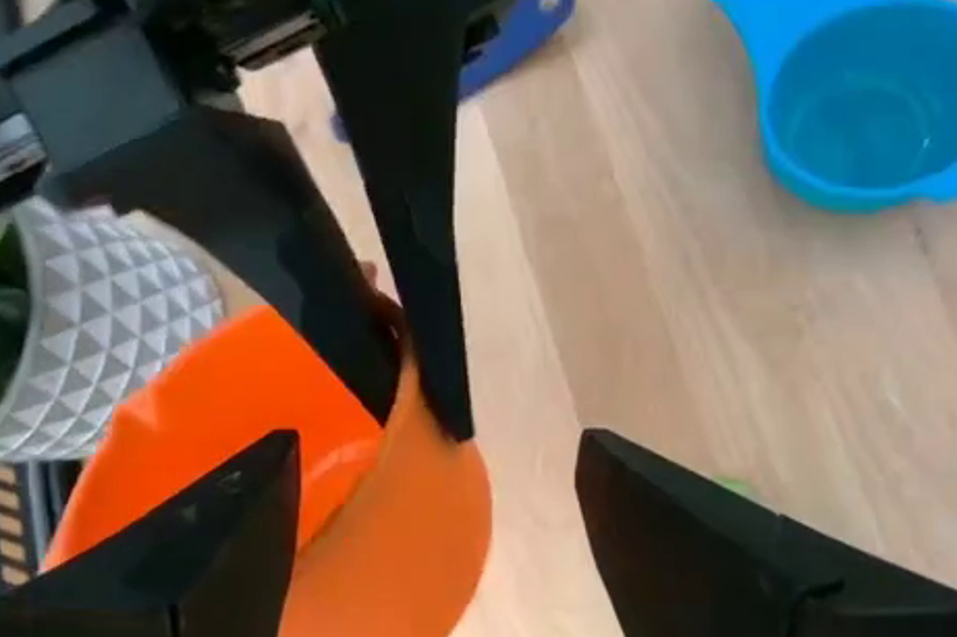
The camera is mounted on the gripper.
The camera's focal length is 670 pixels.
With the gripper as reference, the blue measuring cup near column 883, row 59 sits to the right.
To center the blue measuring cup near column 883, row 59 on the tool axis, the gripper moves 17.4cm right and 7.4cm up.
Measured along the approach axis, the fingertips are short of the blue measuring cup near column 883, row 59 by 17.2cm.
